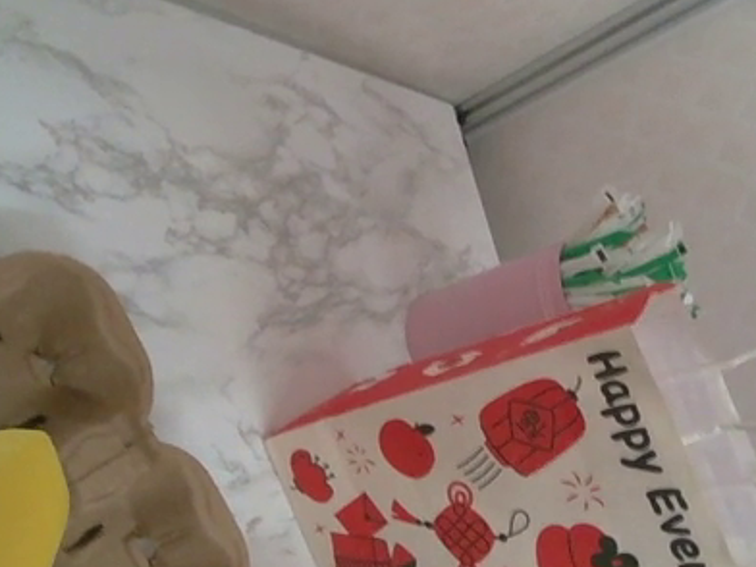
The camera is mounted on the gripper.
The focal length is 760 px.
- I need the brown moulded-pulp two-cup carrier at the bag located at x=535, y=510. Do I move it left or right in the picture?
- right
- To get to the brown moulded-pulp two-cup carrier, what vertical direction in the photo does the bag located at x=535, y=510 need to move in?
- up
